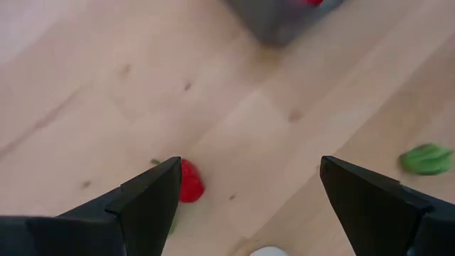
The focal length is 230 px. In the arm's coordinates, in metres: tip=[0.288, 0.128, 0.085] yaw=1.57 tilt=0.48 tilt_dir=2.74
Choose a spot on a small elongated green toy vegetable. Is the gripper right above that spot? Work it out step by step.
Small elongated green toy vegetable: at (427, 161)
Spot straight below the gripper: (221, 162)
Offset right in the picture ≈ 0.186 m
Offset up in the picture ≈ 0.000 m
Picture right, in the arm's axes = (cos(yaw), sin(yaw)) = (cos(1.57), sin(1.57)) = (0.001, 1.000)
Picture up, in the arm's axes = (-sin(yaw), cos(yaw)) = (-1.000, 0.001)
Move = offset right · picture right + offset up · picture up = 0.186 · (0.001, 1.000) + 0.000 · (-1.000, 0.001) = (0.000, 0.186) m
New position = tip + move = (0.288, 0.128) + (0.000, 0.186) = (0.288, 0.314) m
Distance to move = √(0.000² + 0.186²) = 0.186 m
Lined up (within 0.02 m)? 0.186 ≥ 0.02, so no
